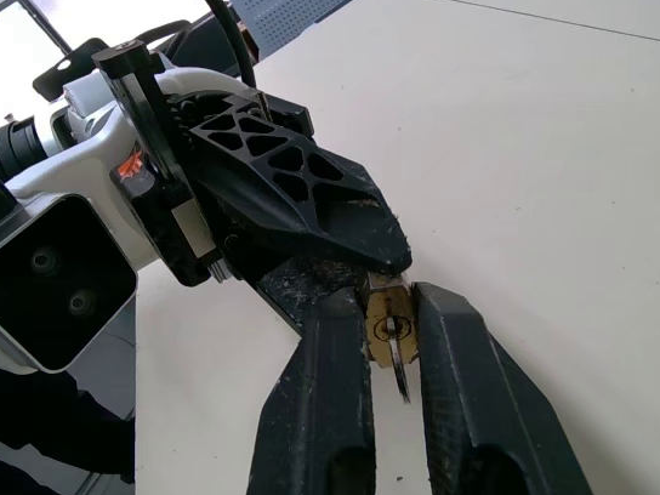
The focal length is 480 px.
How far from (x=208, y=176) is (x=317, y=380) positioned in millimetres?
76

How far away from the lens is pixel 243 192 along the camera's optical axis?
0.379ft

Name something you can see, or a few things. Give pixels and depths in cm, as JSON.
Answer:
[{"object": "key", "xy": [400, 368], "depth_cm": 10.1}]

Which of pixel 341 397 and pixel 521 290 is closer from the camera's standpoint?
pixel 341 397

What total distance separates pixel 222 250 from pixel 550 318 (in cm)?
14.1

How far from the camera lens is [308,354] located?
0.237 feet

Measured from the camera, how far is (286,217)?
10.4cm

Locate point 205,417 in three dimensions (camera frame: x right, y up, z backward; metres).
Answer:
(-0.068, -0.093, -0.259)

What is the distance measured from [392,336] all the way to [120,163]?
0.104 meters

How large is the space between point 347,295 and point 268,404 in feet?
0.103

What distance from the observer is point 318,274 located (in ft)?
0.436

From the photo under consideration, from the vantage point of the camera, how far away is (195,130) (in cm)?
13.1

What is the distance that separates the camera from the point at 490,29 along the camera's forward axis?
16.20 inches

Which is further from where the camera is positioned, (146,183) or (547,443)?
(146,183)

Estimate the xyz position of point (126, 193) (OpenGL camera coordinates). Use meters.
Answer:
(-0.057, 0.015, -0.135)

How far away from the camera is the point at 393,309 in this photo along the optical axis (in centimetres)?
9.6

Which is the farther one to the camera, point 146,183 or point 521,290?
point 521,290

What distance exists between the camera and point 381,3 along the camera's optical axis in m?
0.604
